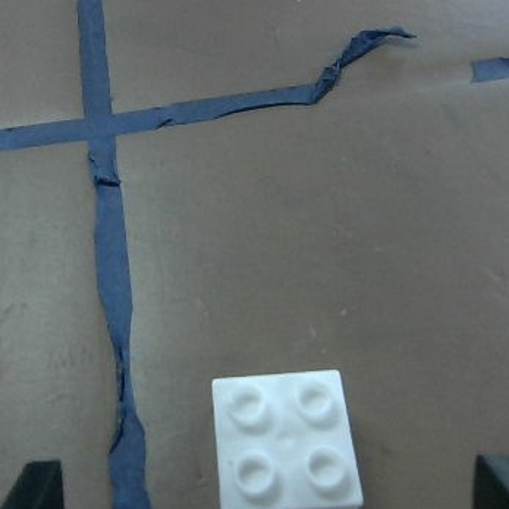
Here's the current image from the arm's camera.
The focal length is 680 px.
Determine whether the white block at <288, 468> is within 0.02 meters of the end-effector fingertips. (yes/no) Yes
